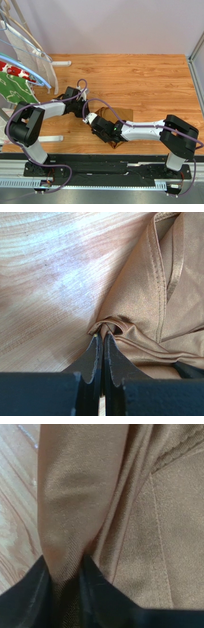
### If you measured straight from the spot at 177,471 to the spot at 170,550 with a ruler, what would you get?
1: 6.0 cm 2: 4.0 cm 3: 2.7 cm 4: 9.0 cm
2

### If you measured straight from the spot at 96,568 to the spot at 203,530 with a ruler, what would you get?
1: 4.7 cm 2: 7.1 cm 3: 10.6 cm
2

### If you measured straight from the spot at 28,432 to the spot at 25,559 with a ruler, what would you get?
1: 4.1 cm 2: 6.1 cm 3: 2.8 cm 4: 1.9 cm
2

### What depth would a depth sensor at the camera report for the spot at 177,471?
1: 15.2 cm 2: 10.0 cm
1

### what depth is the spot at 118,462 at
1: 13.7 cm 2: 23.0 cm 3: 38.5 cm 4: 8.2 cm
1

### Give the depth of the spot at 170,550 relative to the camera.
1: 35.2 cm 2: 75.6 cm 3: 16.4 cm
3

